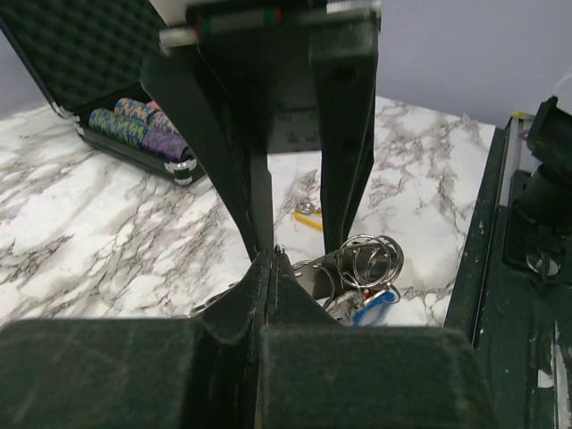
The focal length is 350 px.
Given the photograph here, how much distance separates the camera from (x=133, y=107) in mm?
507

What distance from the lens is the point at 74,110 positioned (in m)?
0.497

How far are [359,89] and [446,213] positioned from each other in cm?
36.1

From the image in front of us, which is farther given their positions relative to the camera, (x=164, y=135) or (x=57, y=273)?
(x=164, y=135)

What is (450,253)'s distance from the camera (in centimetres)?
38.2

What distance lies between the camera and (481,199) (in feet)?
1.500

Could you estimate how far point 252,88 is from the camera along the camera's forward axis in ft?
0.468

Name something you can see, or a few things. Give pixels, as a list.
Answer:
- blue key [377, 304]

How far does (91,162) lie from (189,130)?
415 mm

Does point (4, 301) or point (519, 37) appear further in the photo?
point (519, 37)

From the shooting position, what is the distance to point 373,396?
0.030 metres

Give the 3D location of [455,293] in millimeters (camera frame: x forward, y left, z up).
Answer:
(344, -165, -74)

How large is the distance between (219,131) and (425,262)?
301 millimetres

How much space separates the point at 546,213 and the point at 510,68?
1.114 feet

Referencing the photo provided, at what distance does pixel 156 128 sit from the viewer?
1.575 ft

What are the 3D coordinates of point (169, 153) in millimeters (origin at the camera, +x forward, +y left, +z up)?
(435, 148, 81)

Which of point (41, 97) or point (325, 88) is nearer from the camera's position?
point (325, 88)

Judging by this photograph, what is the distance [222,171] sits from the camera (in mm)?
152
